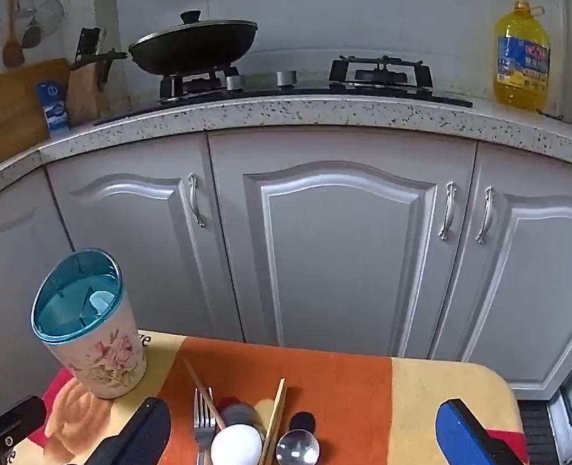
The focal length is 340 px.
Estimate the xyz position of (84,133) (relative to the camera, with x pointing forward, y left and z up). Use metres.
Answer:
(0.578, 0.398, 0.220)

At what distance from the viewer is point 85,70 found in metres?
0.858

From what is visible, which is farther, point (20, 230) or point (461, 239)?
point (20, 230)

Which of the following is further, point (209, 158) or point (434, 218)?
point (209, 158)

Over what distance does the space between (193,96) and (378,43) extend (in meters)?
0.557

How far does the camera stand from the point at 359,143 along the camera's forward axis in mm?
513

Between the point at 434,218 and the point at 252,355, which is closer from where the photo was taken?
the point at 252,355

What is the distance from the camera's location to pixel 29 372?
23.13 inches

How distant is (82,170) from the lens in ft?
2.112

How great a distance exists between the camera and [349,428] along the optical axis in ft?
0.939

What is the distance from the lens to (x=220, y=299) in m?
0.742

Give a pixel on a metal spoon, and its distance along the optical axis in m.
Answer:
[298,450], 0.252 m

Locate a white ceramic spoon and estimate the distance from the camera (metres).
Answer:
[234, 459], 0.238 metres

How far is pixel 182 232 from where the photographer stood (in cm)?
67.3

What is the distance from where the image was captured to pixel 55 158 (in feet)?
2.029

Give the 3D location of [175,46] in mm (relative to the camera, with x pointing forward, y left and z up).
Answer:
(651, 242, 428)

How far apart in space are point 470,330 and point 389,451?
0.481 meters

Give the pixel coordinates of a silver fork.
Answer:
(201, 422)

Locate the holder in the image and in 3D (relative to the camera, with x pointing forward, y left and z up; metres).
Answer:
[91,325], at (0.280, 0.190, -0.080)

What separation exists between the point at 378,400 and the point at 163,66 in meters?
0.807

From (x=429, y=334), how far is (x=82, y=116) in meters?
1.188
